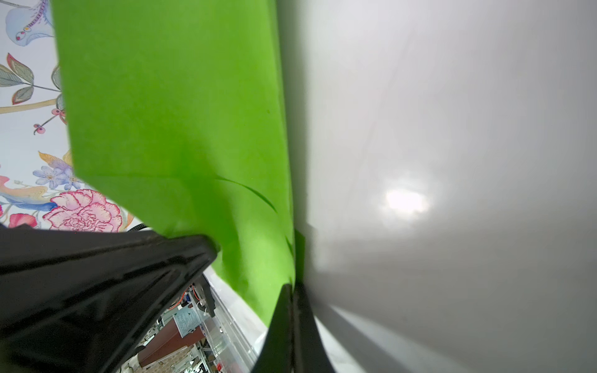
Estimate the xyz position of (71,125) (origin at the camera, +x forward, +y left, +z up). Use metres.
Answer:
(0.070, 0.074, 0.016)

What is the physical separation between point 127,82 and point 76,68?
15 millimetres

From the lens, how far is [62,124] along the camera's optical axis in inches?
18.42

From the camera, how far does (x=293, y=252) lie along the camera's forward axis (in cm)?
8.1

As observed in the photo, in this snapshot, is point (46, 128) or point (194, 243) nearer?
point (194, 243)

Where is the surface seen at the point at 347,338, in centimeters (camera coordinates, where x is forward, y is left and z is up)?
(7.9, -2.1, -5.7)

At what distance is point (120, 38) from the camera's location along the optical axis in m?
0.063

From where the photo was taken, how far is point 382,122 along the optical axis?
43 mm

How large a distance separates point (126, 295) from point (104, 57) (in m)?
0.091

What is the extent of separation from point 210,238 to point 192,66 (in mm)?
65

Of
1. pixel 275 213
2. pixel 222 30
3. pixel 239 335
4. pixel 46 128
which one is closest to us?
pixel 222 30

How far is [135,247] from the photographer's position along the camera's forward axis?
7.9cm

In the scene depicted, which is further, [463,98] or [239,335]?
[239,335]

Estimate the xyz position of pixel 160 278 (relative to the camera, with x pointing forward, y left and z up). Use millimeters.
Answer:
(93, 58, -43)

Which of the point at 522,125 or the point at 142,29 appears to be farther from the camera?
the point at 142,29

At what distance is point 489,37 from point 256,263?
100mm

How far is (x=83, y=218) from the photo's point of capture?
0.521 meters

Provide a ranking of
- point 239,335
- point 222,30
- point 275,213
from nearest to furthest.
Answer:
point 222,30 < point 275,213 < point 239,335

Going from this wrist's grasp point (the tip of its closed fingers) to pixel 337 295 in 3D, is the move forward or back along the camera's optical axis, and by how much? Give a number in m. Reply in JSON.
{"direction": "back", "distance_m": 0.019}

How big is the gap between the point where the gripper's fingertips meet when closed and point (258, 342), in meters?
0.124

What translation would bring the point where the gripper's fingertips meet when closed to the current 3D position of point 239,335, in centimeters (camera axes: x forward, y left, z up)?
(15.7, 6.1, -12.9)

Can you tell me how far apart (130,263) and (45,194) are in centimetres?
64.0

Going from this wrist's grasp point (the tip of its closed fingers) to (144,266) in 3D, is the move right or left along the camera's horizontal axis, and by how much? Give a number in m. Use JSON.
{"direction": "left", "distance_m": 0.054}

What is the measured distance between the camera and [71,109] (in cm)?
6.9

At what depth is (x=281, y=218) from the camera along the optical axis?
7.6 centimetres

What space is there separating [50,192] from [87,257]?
63.0cm

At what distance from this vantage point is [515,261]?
34 millimetres
